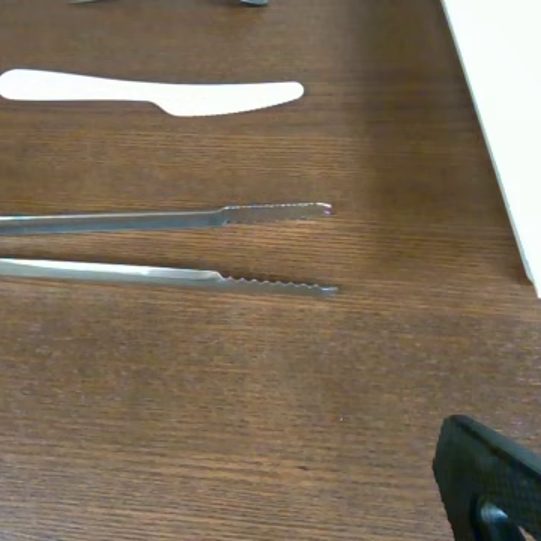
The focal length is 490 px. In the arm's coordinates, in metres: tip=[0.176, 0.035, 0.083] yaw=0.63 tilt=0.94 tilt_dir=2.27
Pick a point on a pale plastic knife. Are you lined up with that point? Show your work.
Pale plastic knife: pixel (29, 84)
Going straight down, the gripper lands at: (231, 481)
Gap right in the image ~ -0.115 m
Gap up in the image ~ 0.215 m
Image right, in the arm's axes = (cos(yaw), sin(yaw)) = (cos(0.63), sin(0.63)) = (0.808, 0.589)
Image up, in the arm's axes = (-sin(yaw), cos(yaw)) = (-0.589, 0.808)
Move = gap right * image right + gap up * image up = -0.115 * (0.808, 0.589) + 0.215 * (-0.589, 0.808) = (-0.220, 0.106) m
New position = tip + move = (0.176, 0.035) + (-0.220, 0.106) = (-0.044, 0.141) m
Length of the move = sqrt((-0.220)**2 + 0.106**2) = 0.244 m
Lined up (within 0.02 m)? 0.244 >= 0.02, so no
